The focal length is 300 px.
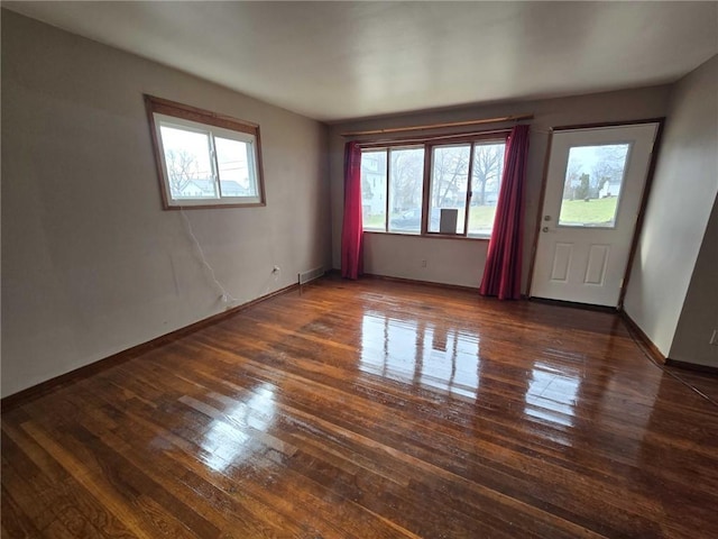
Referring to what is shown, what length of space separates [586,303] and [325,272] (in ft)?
11.9

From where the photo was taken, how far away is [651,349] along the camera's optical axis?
2615mm

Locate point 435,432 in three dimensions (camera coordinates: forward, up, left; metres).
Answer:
(1.73, -0.93, -0.44)

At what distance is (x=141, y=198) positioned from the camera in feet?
8.16

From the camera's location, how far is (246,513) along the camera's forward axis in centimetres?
128

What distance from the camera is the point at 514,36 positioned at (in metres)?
2.02

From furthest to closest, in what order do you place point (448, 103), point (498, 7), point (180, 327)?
point (448, 103) → point (180, 327) → point (498, 7)

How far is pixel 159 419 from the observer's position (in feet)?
5.98

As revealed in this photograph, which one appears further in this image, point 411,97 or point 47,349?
point 411,97

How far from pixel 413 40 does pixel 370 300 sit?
2.68 meters

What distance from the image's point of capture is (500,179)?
372 centimetres

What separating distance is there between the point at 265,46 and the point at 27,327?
2.48 m

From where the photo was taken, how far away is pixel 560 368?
2.37m

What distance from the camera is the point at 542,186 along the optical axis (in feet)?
11.7

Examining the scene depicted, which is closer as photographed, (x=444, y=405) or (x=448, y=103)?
(x=444, y=405)

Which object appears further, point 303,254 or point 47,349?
point 303,254

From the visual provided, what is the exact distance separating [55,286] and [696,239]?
4631 mm

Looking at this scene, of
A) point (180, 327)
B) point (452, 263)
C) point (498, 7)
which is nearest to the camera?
point (498, 7)

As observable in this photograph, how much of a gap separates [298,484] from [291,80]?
10.2 ft

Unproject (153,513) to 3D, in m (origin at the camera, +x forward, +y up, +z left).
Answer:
(1.28, -1.04, 0.87)

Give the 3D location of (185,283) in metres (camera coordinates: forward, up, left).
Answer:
(2.92, -0.14, 1.67)

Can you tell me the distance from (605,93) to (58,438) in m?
5.27

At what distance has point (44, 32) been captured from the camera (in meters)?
1.89
